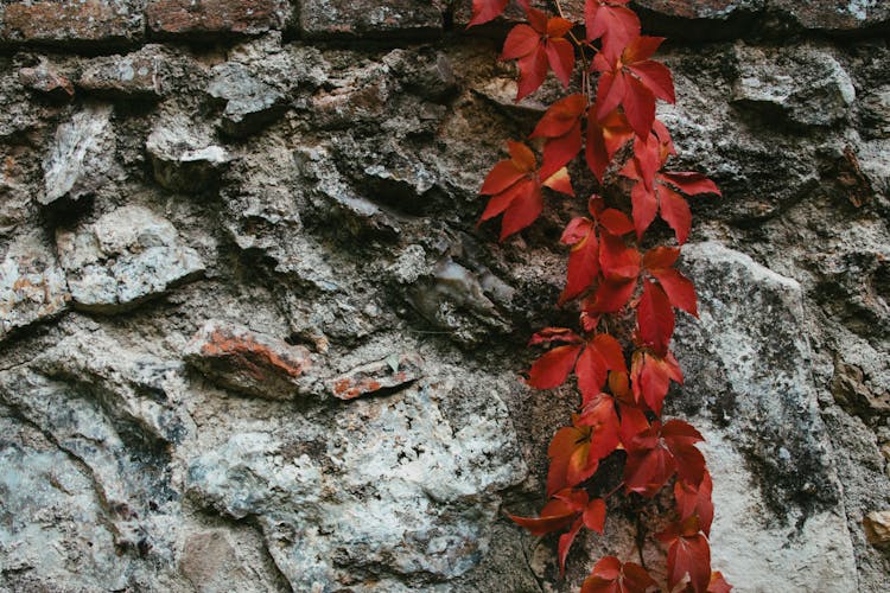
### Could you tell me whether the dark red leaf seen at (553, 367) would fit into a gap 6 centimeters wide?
yes

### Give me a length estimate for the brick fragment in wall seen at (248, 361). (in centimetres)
Looks like 12.8 centimeters.

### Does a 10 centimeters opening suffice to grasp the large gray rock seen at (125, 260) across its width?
no

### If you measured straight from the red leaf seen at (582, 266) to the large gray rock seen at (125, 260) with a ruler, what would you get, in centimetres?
I get 45.6 centimeters.

